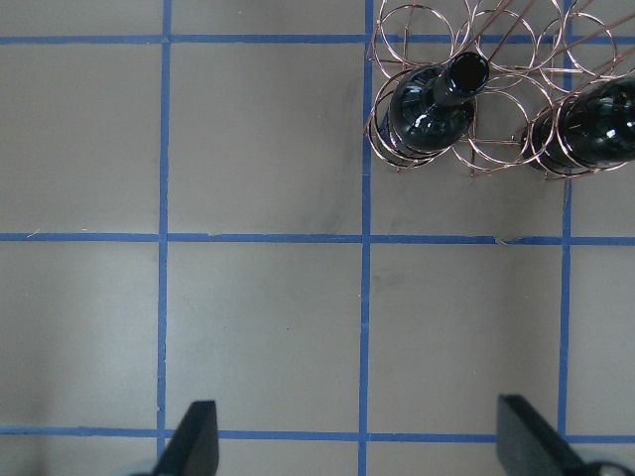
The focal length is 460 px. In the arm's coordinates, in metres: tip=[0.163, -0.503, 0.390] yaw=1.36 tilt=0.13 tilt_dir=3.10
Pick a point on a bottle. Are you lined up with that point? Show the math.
Bottle: pixel (429, 116)
Spot straight below the gripper: (339, 298)
Gap right in the picture ≈ 0.071 m
Gap up in the picture ≈ 0.161 m
Picture right, in the arm's axes = (cos(yaw), sin(yaw)) = (cos(1.36), sin(1.36)) = (0.209, 0.978)
Picture up, in the arm's axes = (-sin(yaw), cos(yaw)) = (-0.978, 0.209)
Move = gap right × picture right + gap up × picture up = 0.071 × (0.209, 0.978) + 0.161 × (-0.978, 0.209) = (-0.143, 0.103) m
Target = tip + move = (0.163, -0.503) + (-0.143, 0.103) = (0.020, -0.400) m
Length of the move = √((-0.143)² + 0.103²) = 0.176 m
Lined up (within 0.02 m)? 0.176 ≥ 0.02, so no
